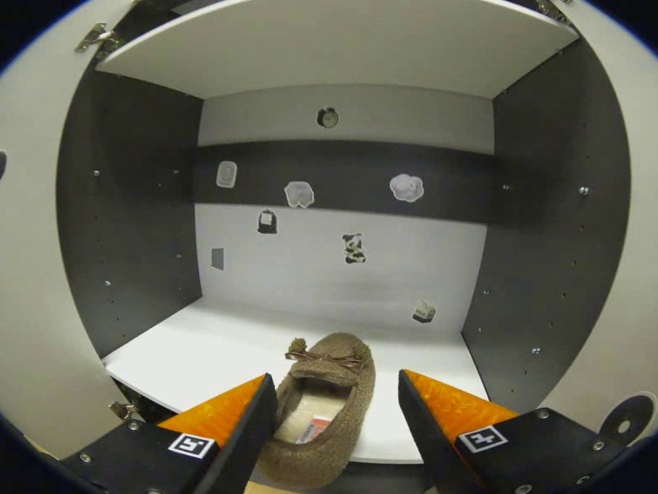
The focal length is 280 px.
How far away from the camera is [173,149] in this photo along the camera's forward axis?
364mm

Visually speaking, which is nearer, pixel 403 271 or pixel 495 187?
pixel 495 187

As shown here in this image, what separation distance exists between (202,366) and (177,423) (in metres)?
0.261

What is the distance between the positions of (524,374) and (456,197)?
0.289 m

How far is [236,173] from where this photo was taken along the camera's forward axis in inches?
16.77

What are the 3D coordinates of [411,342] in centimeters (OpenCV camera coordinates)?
(13.2, 17.4, 39.4)

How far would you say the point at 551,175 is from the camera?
7.01 inches

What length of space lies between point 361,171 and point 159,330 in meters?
0.438

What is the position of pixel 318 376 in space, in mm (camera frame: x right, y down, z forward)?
(-9, 126, 207)

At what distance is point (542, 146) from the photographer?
0.617 ft

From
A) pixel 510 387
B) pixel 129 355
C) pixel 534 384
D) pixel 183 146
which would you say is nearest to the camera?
pixel 534 384

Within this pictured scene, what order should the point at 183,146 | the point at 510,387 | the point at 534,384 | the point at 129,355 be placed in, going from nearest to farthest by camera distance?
1. the point at 534,384
2. the point at 510,387
3. the point at 129,355
4. the point at 183,146

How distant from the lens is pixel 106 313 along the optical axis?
267 millimetres

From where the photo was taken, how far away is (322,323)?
0.449 m

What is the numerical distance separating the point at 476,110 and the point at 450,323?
1.308ft

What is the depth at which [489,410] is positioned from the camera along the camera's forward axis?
0.262 ft

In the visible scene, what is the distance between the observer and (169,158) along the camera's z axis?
36.3cm

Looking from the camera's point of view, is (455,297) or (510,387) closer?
(510,387)

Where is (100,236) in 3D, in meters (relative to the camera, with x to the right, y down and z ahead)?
(-0.295, -0.017, 0.254)

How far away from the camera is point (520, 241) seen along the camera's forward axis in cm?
24.7

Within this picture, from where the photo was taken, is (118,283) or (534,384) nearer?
(534,384)

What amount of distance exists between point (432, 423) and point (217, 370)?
302 mm

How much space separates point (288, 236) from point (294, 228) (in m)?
0.019
